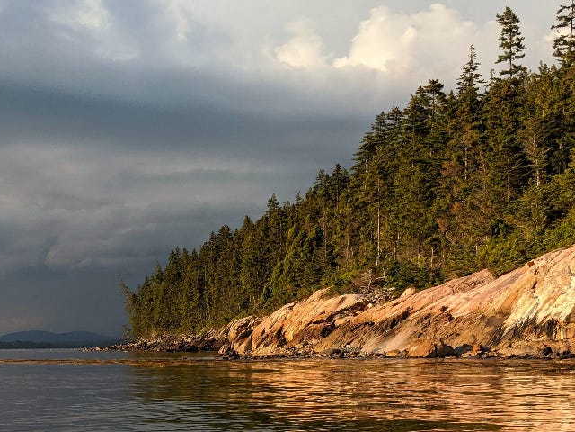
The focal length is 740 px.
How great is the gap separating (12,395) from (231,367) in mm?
24687

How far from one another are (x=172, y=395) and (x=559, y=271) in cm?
3283

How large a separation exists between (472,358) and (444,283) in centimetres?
2178

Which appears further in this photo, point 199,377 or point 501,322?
point 501,322

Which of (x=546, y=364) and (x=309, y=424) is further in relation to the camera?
(x=546, y=364)

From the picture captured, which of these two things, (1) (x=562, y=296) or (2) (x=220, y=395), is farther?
(1) (x=562, y=296)

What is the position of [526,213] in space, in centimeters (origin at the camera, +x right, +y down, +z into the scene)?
(2432, -23, 7791)

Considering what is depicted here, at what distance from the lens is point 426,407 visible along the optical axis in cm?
2508

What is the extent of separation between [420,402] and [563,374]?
42.1 feet

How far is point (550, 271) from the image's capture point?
2205 inches

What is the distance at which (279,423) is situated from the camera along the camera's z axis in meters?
22.0

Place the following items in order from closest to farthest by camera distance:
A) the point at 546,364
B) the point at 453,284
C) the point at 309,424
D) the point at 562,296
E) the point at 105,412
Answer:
the point at 309,424 → the point at 105,412 → the point at 546,364 → the point at 562,296 → the point at 453,284

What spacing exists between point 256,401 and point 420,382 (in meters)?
9.47

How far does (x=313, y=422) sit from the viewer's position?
72.5ft

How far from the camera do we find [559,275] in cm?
5461

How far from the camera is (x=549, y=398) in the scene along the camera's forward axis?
25996mm

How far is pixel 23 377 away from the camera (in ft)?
175

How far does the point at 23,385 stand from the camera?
44.0 m

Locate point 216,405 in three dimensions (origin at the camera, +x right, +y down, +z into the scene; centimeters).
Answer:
(-276, 727, 2844)

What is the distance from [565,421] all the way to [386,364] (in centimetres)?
3261

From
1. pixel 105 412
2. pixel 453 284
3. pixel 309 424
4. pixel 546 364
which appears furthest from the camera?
pixel 453 284

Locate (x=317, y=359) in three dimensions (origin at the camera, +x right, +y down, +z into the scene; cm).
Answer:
(269, 1306, 6803)

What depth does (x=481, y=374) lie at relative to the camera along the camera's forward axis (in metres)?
38.6
